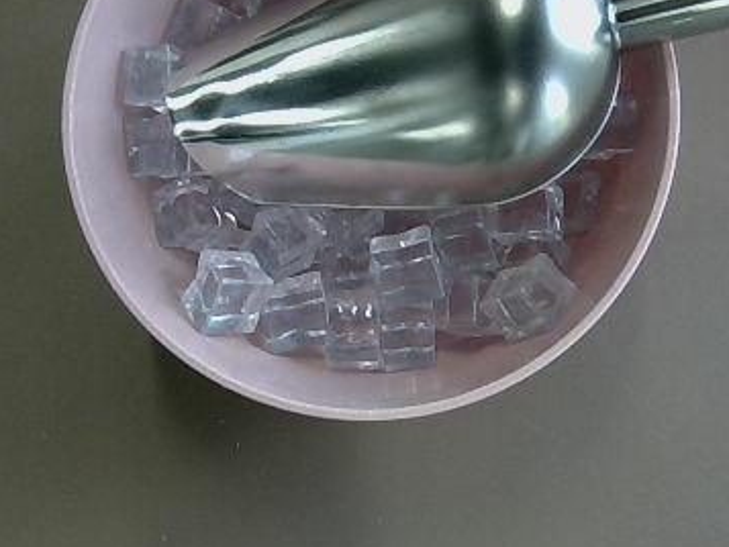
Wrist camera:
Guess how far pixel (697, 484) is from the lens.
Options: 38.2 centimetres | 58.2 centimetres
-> 38.2 centimetres
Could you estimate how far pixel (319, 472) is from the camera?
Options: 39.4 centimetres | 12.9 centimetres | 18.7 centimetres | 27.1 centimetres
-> 39.4 centimetres
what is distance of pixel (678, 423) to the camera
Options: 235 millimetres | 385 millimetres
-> 385 millimetres
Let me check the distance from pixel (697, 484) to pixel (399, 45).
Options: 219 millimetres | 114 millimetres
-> 219 millimetres
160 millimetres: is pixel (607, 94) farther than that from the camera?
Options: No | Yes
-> Yes
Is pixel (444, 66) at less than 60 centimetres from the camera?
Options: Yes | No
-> Yes
